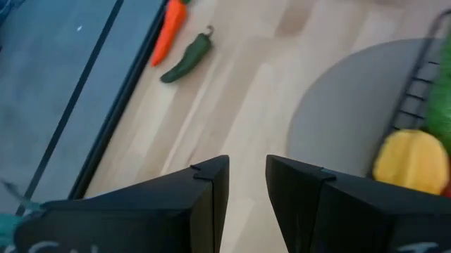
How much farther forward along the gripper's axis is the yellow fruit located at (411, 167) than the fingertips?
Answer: 15.6 cm
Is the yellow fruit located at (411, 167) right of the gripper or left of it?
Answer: Right
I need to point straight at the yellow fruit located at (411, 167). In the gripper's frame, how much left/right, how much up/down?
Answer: Right: 22.2 cm, then down: 8.8 cm
